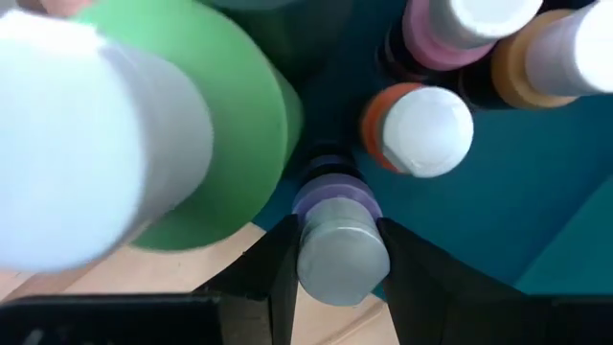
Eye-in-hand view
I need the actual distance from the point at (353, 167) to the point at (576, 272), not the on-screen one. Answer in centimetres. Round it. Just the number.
16
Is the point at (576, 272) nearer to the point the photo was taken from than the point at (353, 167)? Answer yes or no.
No.
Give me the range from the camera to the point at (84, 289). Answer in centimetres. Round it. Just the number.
22
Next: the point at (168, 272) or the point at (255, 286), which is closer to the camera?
point at (255, 286)
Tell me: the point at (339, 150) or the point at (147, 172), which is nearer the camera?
point at (147, 172)
